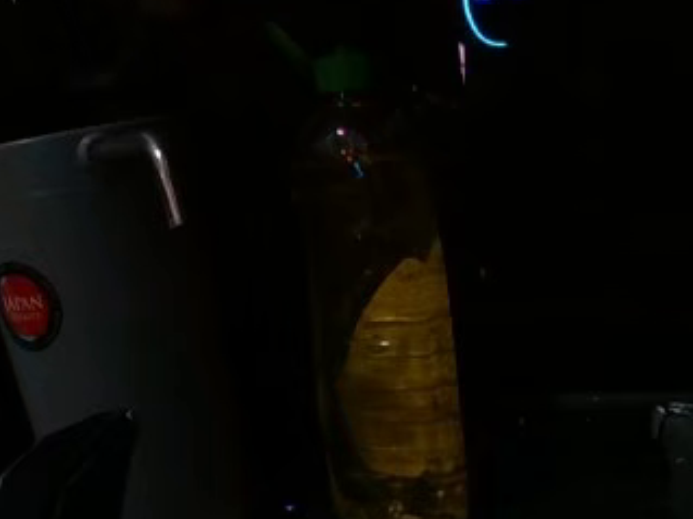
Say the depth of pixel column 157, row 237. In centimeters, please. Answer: Around 43.9 cm.
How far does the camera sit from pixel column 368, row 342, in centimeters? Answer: Maybe 46.4 cm.
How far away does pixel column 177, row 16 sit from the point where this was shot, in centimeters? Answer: Approximately 53.1 cm.
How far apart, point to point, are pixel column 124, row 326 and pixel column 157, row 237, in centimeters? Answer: 4.7 cm
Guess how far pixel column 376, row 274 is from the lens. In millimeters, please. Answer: Estimated at 450 mm.
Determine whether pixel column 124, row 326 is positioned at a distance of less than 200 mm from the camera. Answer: No.
